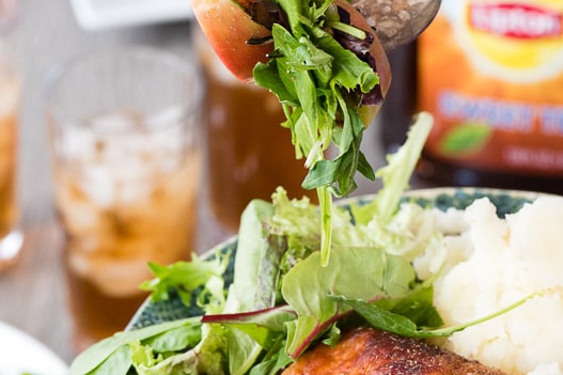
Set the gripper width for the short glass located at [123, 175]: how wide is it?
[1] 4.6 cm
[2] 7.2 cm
[2]
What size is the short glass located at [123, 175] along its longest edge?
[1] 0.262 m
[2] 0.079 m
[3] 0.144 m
[3]
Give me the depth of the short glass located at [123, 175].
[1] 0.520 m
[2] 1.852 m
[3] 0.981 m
[3]
